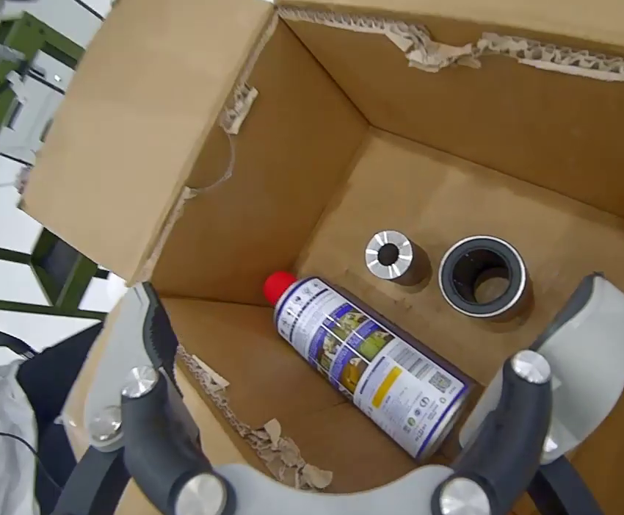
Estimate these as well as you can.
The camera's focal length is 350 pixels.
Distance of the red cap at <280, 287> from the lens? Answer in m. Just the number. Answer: 0.324
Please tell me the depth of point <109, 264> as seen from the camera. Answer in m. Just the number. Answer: 0.272
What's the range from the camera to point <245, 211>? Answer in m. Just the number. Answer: 0.301
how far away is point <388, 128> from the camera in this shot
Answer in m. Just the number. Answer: 0.338
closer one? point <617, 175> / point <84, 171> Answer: point <617, 175>
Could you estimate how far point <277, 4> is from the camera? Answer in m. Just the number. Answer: 0.238
